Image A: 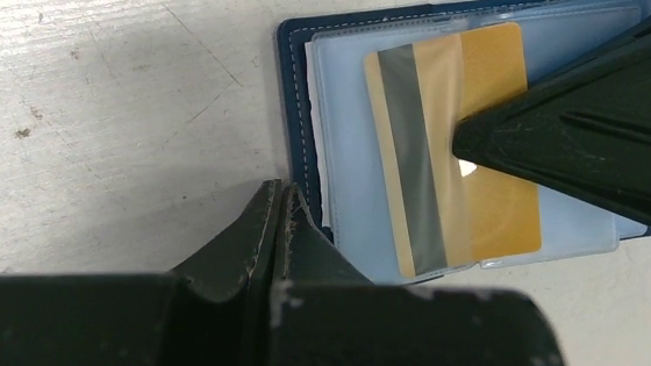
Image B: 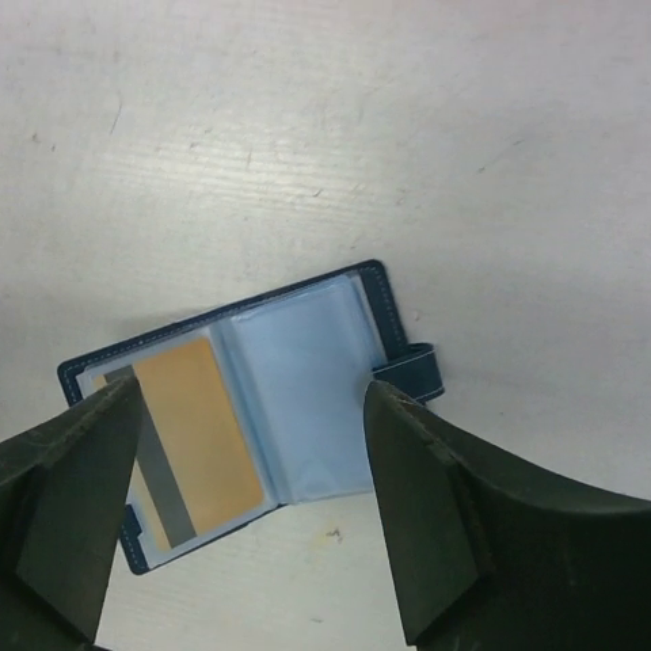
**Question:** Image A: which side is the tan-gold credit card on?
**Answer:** Right

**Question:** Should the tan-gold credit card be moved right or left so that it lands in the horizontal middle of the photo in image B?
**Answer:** Right

